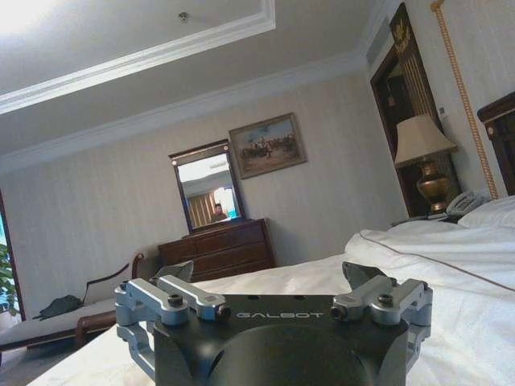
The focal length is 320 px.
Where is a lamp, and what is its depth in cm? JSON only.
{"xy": [421, 142], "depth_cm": 213.8}
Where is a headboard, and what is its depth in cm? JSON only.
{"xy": [496, 116], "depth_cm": 168.5}
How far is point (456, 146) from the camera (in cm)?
214.4
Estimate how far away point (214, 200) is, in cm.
365.6
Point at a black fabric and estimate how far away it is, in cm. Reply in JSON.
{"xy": [65, 305], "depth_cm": 349.3}
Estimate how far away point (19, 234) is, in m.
3.894
